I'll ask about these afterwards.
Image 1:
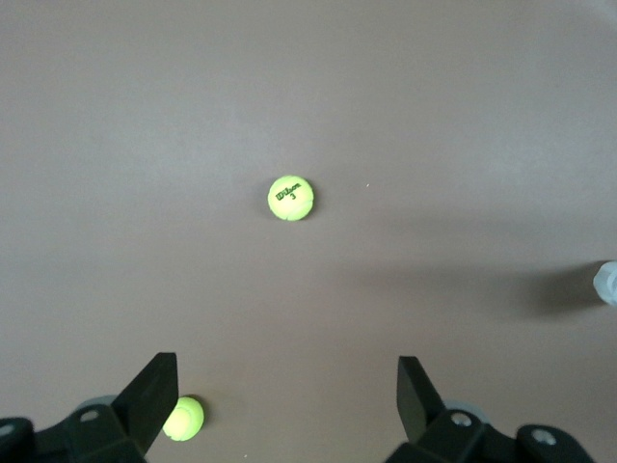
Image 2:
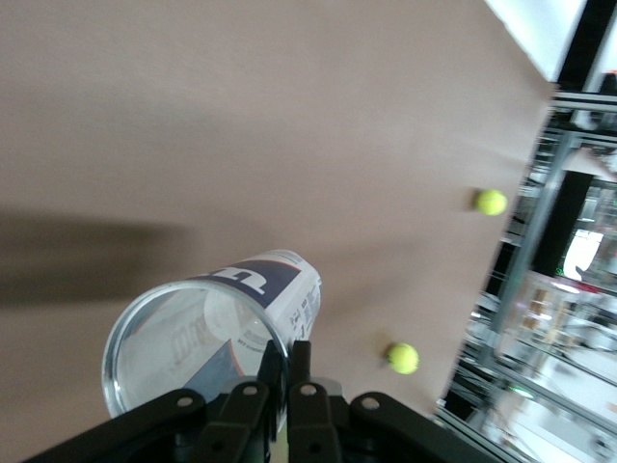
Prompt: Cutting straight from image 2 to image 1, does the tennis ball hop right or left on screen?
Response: Left.

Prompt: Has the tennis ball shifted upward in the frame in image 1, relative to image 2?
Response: Yes.

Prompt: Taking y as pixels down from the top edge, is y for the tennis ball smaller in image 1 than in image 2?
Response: Yes.

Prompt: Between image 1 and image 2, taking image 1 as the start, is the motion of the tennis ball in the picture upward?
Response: No.

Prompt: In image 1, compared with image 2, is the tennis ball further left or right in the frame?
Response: Left.

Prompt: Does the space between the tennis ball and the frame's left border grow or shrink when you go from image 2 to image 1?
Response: Shrink.

